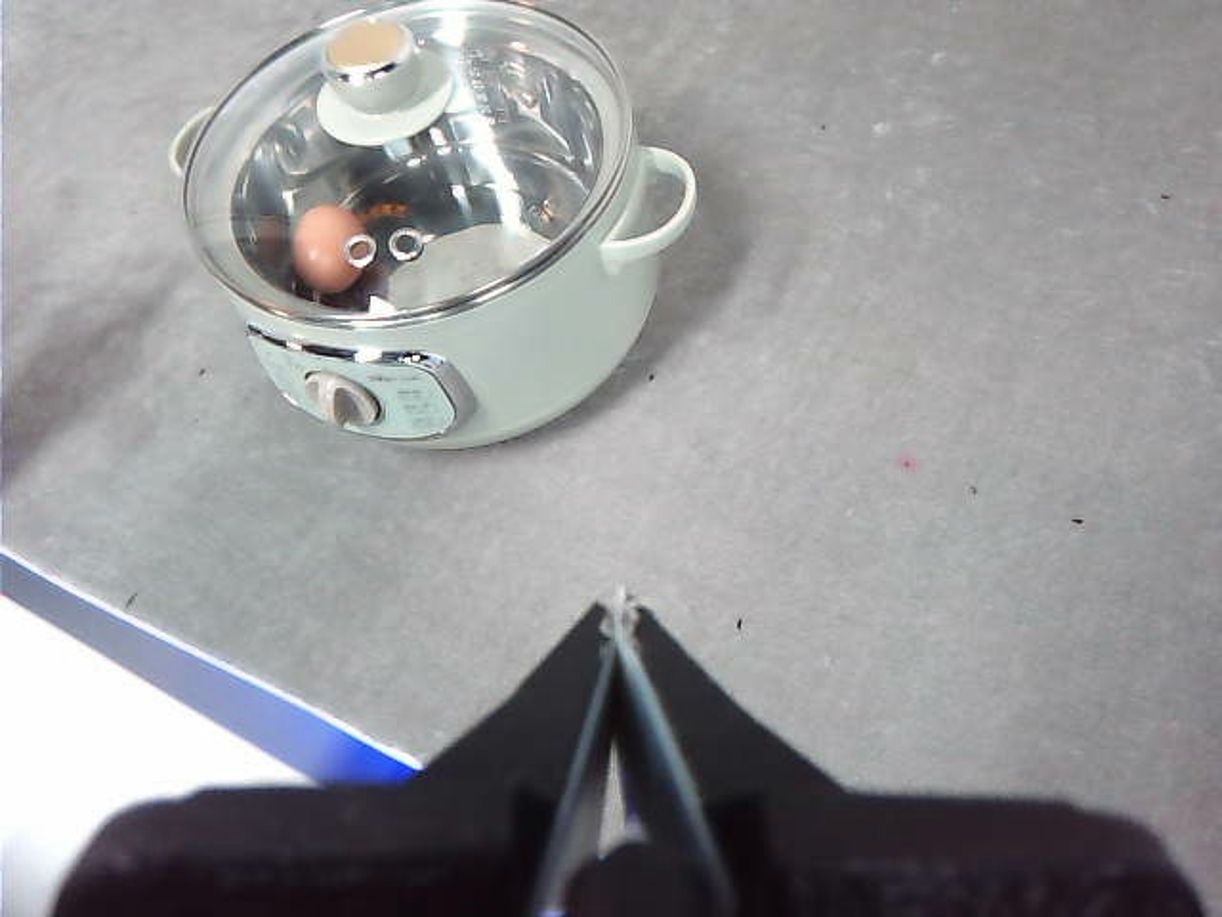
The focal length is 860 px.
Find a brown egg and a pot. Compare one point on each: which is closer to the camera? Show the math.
Brown egg: at (329, 247), depth ~ 48.7 cm
Pot: at (518, 325), depth ~ 41.9 cm
Compare the depths: 41.9 < 48.7
Answer: pot
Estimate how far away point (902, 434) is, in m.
0.49
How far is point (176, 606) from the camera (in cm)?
48.6
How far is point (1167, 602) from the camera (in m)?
0.42
